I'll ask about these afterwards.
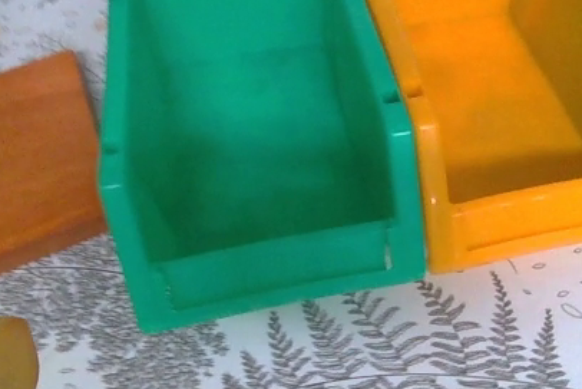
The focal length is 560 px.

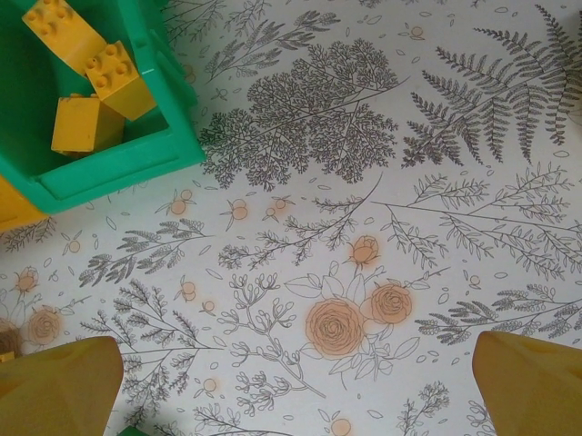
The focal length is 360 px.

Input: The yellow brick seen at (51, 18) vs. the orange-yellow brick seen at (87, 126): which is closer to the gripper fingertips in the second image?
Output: the orange-yellow brick
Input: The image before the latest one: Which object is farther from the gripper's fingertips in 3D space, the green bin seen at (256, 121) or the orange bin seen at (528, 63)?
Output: the orange bin
